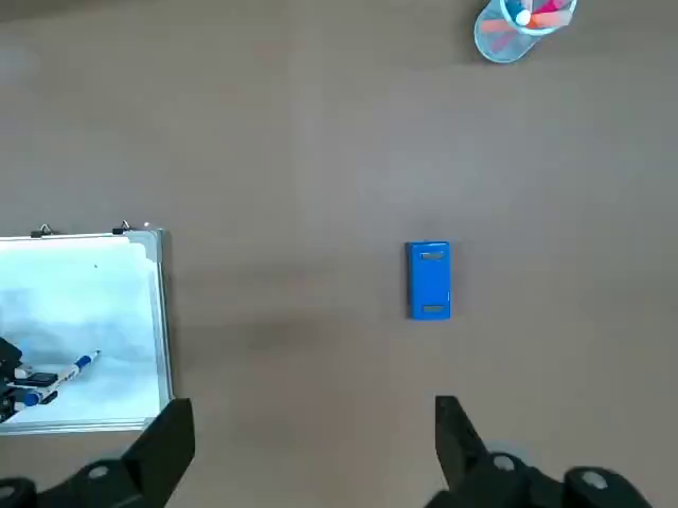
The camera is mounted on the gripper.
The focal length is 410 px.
how much further forward from the jaw tips to the blue eraser
Use centimetres.
Answer: Approx. 40.2 centimeters.
What's the planar correction from the current tool axis to the blue eraser? Use centimetres.
Answer: 12.7 centimeters to the right, 0.4 centimeters up.
